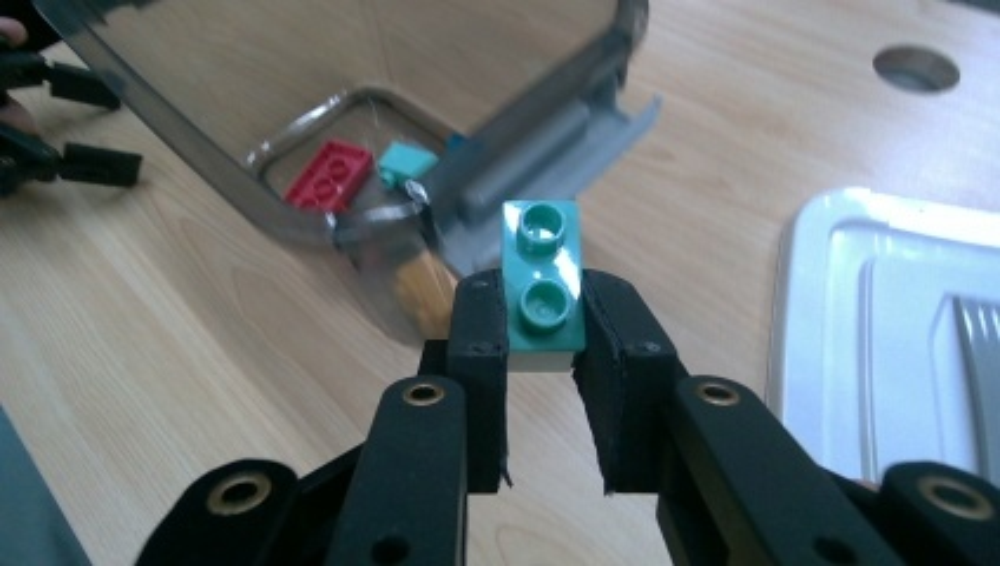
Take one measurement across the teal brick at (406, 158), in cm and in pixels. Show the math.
Real size: about 2.9 cm
Edges: (381, 171), (425, 149)
Size in the image = sqrt((425 - 381)^2 + (171 - 149)^2) = 49 px
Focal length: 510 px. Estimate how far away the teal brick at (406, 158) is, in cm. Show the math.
Distance = focal length * real size / size in the image = 510 * 2.9 / 49 = 30.2 cm
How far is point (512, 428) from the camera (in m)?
0.236
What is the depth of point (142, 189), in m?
0.334
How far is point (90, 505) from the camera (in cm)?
23.3
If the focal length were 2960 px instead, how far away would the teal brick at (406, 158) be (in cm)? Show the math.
Distance = focal length * real size / size in the image = 2960 * 2.9 / 49 = 175.2 cm
